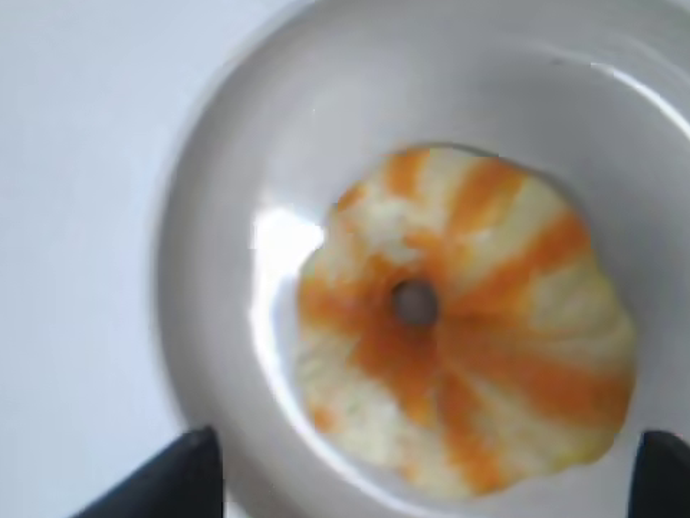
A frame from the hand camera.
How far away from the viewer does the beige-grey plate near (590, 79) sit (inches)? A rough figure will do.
9 inches

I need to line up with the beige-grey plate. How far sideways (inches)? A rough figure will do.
2 inches to the right

